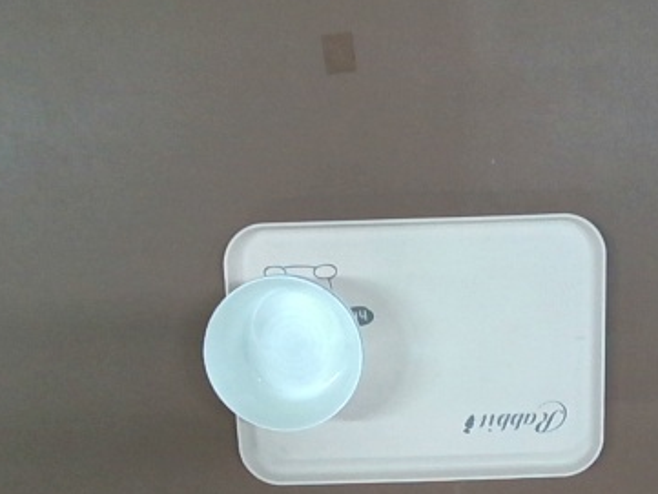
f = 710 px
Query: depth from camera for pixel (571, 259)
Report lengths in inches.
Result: 22
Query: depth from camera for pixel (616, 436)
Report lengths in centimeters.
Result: 56
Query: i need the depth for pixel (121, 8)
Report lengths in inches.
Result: 23
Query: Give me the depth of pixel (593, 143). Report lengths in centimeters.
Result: 55
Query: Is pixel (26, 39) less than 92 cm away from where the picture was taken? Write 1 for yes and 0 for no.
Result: 1
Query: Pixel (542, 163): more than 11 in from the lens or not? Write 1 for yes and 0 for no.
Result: 1
